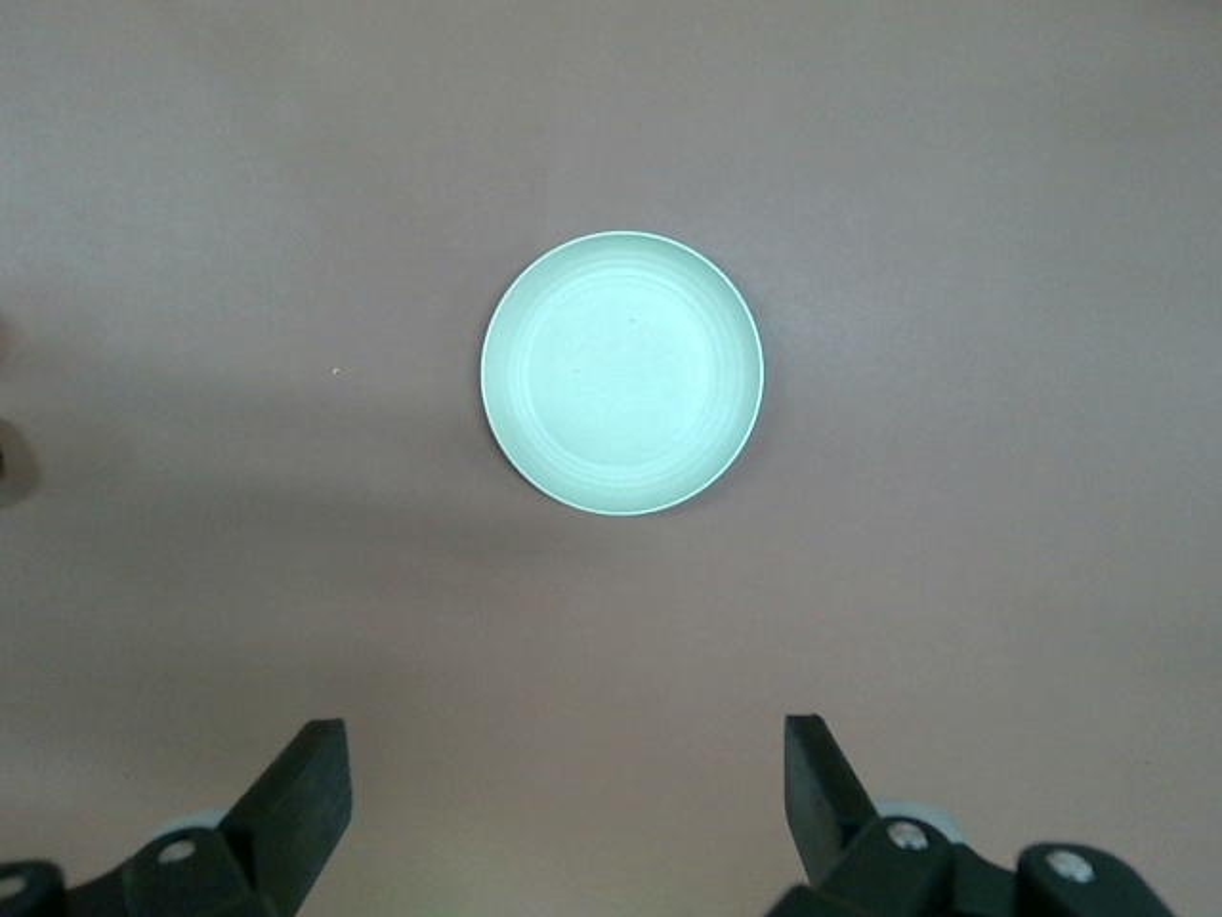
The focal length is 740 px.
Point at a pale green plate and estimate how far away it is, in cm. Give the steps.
Pixel: (621, 371)
Endpoints: (522, 273), (721, 472)
Span in pixels = sqrt((721 - 522)^2 + (472 - 273)^2) = 281 px
Actual span: about 22.4 cm
Depth = focal length * actual span / span in pixels = 740 * 22.4 / 281 = 59.0 cm
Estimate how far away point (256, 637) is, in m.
0.65
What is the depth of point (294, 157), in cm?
58.9
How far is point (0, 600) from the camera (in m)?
0.64
